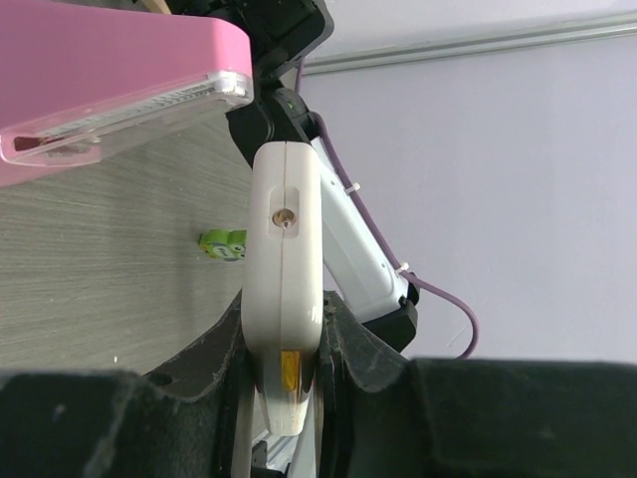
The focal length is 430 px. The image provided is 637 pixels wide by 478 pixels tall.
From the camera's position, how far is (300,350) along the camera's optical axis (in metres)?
0.094

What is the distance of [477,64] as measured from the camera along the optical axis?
86.7 cm

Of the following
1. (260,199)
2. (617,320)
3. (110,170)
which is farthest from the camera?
(617,320)

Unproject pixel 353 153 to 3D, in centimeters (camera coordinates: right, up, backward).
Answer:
(7.4, 18.1, -92.1)

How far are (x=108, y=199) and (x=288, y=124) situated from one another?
18.2 cm

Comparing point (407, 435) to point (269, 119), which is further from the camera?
point (269, 119)

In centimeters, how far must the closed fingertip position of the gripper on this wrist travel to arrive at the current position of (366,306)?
27.9

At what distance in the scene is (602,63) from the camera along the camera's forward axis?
2.640ft

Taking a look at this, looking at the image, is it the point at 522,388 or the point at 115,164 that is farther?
the point at 115,164

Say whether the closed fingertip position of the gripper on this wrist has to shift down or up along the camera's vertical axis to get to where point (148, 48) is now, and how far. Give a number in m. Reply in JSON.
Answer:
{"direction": "up", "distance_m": 0.113}

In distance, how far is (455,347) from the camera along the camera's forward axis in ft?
2.756

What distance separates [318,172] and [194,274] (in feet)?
1.501

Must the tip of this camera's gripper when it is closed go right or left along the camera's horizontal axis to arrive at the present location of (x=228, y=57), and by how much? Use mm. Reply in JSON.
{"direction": "left", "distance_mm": 34}

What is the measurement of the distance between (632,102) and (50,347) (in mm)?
957

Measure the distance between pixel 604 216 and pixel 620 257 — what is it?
7.6 cm

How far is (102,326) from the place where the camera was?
38.3 centimetres

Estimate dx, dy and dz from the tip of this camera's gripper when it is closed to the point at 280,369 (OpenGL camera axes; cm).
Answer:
(0.1, -1.2, 5.0)

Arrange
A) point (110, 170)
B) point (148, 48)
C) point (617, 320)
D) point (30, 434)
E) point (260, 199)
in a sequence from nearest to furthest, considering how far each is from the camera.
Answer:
1. point (30, 434)
2. point (260, 199)
3. point (148, 48)
4. point (110, 170)
5. point (617, 320)

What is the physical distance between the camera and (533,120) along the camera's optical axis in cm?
83.2

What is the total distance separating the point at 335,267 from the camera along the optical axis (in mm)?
415

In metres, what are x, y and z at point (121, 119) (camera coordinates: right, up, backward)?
(-0.111, 0.067, -0.237)

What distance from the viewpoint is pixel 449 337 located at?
844 mm

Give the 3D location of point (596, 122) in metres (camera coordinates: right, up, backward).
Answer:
(0.506, 0.211, -0.802)

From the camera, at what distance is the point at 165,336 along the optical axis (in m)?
0.474

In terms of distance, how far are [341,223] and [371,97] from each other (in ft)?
1.976

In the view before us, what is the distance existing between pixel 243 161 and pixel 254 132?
1.024 ft

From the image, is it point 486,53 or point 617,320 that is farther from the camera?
point 486,53
